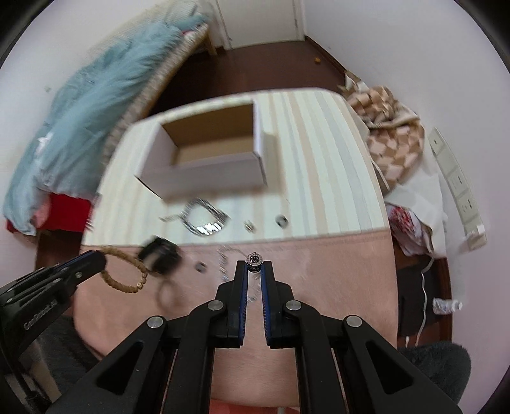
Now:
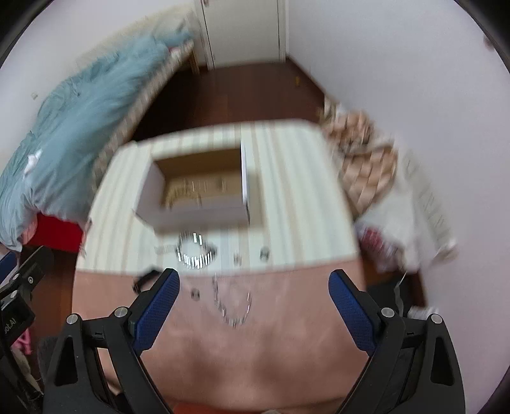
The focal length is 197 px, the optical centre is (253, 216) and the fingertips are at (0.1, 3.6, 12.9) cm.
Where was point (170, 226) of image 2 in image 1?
[177, 192]
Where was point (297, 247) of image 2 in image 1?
[320, 215]
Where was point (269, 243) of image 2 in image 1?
[288, 211]
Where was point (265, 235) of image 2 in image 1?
[282, 202]
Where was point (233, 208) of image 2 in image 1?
[244, 162]
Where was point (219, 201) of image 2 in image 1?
[229, 156]
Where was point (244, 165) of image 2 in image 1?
[258, 118]
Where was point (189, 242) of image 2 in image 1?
[196, 209]
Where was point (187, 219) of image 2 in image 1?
[194, 181]
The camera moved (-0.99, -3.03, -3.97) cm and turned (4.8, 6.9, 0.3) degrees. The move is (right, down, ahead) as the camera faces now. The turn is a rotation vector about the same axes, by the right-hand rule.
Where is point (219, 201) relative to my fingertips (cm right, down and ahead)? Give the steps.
Same point in image 1: (229, 156)
Lens distortion: too large to triangulate
Estimated depth ≈ 26.6 cm
Right of the camera = (x - centre x) · depth / focal length = (219 - 253) · 26.6 / 197 = -4.6 cm
Down from the camera = (y - centre y) · depth / focal length = (201 - 216) · 26.6 / 197 = -2.0 cm
From the fingertips = (right, down, depth) - fingertips = (-4.6, -2.0, 26.6) - (0.1, 3.6, 12.9) = (-4.7, -5.6, 13.7) cm
If I closed now, would that point be between the fingertips? no
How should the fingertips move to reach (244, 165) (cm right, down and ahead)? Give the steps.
Same point in image 1: (258, 118)
Lens distortion: too large to triangulate
Estimated depth ≈ 28.9 cm
Right of the camera ≈ -1.4 cm
Down from the camera ≈ -7.7 cm
From the fingertips = (right, down, depth) - fingertips = (-1.4, -7.7, 28.9) - (0.1, 3.6, 12.9) = (-1.5, -11.3, 16.0) cm
If I closed now, would that point be between the fingertips? no
